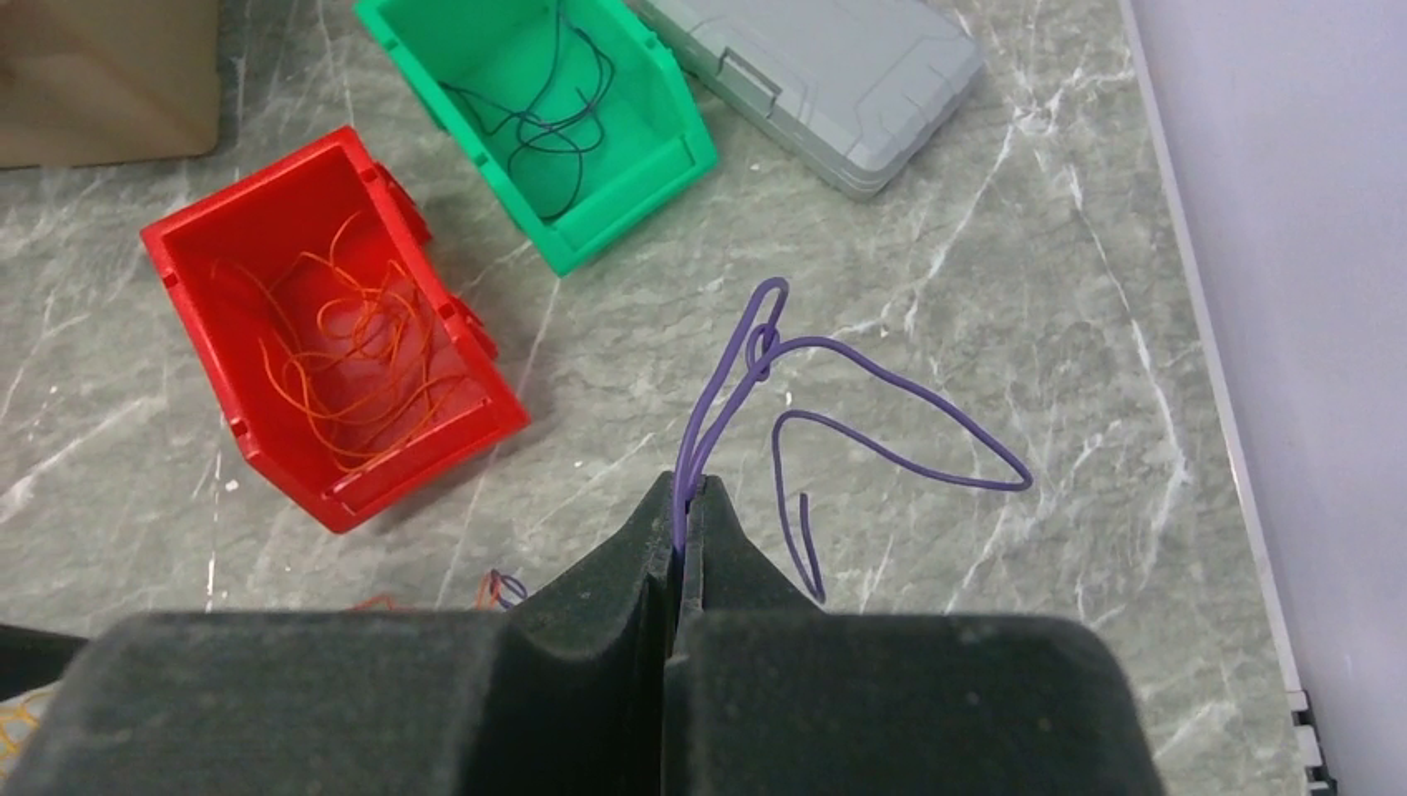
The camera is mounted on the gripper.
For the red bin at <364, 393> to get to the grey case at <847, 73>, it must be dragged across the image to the right.
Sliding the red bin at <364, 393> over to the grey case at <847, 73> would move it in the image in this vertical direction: up.
